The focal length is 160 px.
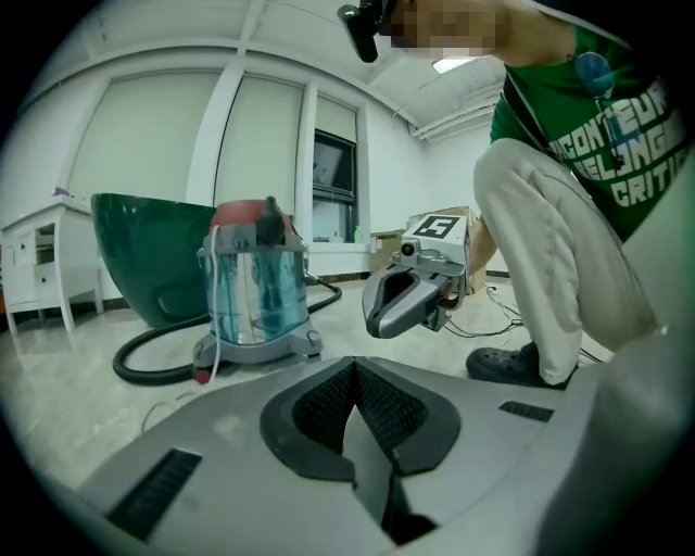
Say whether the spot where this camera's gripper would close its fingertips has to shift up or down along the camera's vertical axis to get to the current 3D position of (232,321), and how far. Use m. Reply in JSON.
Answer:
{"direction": "down", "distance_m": 0.056}

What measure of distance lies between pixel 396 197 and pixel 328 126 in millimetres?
1357

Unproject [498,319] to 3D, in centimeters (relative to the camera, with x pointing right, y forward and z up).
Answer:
(72.4, 62.4, -21.0)

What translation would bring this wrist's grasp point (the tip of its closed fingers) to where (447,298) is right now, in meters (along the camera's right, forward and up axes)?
(0.123, 0.091, 0.025)

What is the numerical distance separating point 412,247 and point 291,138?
209.3 centimetres

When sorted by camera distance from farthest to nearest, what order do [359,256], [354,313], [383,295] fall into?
[359,256], [354,313], [383,295]

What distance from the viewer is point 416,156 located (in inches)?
96.87

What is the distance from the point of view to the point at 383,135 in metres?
1.97

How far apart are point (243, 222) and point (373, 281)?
1.070 feet

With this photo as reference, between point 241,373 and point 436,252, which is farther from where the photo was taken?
point 241,373

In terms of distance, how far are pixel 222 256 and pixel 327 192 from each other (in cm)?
188.1

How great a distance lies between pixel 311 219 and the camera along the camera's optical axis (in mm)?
1566

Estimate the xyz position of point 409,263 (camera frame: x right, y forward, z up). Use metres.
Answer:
(0.080, 0.213, 0.018)

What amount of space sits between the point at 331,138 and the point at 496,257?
2899 millimetres

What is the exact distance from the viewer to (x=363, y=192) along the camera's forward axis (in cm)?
201.7

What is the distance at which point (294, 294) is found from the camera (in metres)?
0.43

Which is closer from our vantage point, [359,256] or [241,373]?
[241,373]

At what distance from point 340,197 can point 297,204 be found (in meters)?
0.67

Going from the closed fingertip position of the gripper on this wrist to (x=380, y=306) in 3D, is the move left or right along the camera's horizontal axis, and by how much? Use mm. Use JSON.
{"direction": "right", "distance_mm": 24}

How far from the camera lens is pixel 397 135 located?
2146 millimetres

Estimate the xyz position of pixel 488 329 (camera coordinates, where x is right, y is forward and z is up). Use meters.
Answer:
(0.578, 0.552, -0.222)

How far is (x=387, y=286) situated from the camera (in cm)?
20.4

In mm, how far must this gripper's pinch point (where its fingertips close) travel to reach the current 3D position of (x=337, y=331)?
567

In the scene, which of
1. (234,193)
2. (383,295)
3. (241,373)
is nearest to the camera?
(383,295)

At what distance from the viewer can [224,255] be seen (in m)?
0.31

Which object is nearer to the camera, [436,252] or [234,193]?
[436,252]

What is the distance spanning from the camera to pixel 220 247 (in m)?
0.31
